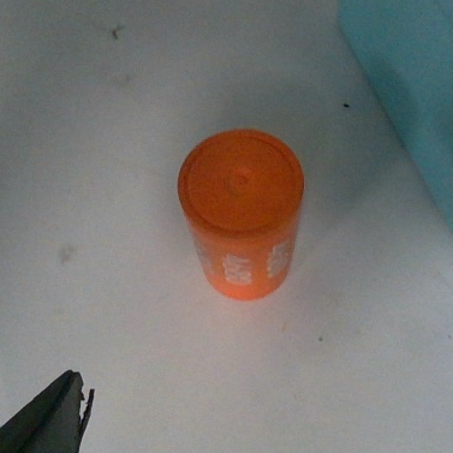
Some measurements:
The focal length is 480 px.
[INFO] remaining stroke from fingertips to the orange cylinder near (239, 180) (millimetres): 91
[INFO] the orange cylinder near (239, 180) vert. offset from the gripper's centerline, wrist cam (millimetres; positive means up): 10
